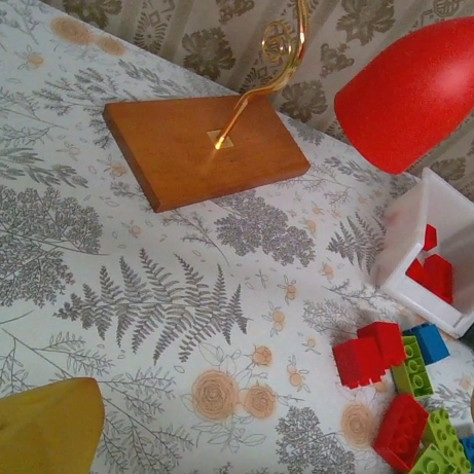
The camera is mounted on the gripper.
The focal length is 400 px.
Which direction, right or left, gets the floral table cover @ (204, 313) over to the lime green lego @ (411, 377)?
Right.
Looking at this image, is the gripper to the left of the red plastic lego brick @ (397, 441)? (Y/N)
Y.
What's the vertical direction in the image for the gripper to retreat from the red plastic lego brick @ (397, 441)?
Up.
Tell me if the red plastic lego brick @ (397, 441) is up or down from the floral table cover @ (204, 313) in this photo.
Down.
